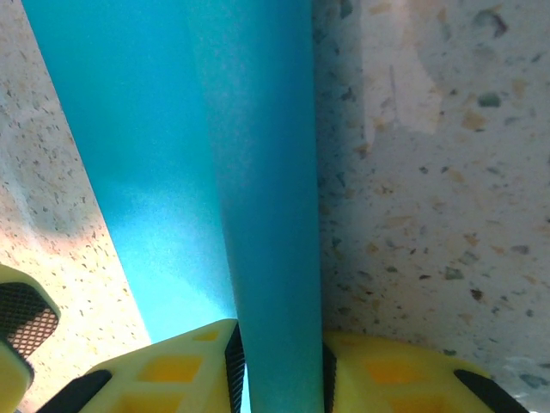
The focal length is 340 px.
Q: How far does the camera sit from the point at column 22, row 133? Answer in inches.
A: I'd say 4.6 in.
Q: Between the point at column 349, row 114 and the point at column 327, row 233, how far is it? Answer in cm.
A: Looks like 2.6 cm.
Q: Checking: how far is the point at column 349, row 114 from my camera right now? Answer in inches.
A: Approximately 2.4 in.
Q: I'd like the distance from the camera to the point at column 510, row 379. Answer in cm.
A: 6.7 cm, roughly.
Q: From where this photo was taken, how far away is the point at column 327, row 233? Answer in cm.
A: Roughly 7.4 cm.
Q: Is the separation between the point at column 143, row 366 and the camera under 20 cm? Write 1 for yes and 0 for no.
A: 1
